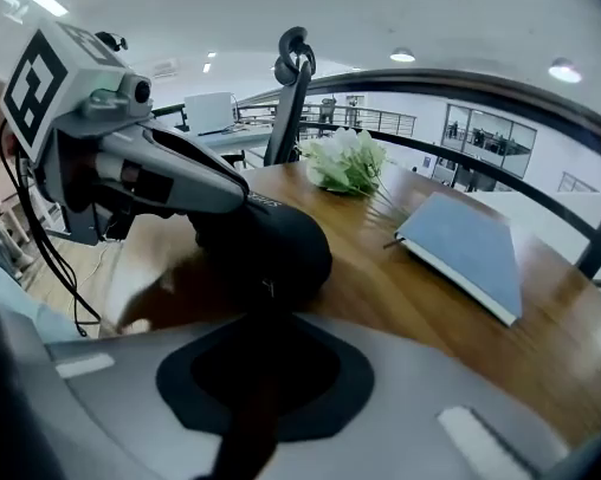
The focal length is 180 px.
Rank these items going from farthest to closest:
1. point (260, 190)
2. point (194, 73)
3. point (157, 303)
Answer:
point (194, 73) > point (260, 190) > point (157, 303)

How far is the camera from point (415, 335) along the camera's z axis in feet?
0.384

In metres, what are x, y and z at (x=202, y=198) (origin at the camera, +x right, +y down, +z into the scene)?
(-0.063, -0.027, 0.103)

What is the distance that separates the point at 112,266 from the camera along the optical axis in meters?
0.134

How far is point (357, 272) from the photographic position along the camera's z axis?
16.4cm

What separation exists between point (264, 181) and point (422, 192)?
1.017 ft

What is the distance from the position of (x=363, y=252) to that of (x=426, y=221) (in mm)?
97

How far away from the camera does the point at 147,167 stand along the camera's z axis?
0.074 m

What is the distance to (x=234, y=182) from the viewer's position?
0.123 meters

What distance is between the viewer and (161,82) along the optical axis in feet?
7.673

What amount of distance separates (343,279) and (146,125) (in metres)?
0.206

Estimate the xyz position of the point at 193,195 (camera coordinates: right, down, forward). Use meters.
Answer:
(-0.068, -0.027, 0.099)

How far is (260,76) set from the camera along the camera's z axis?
3.226 m

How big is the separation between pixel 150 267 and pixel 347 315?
0.611 feet

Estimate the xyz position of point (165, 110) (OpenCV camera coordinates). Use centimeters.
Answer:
(-100.2, -96.8, 90.2)

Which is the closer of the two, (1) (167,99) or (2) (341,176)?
(2) (341,176)

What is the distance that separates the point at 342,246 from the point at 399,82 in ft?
1.966

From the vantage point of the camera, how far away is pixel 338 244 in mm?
193

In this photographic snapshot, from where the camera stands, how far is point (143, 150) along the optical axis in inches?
2.79

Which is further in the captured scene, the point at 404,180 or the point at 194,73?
the point at 194,73

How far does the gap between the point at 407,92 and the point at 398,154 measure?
584.2 centimetres

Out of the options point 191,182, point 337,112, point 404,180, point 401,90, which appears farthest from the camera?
point 337,112

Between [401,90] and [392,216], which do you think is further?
[401,90]
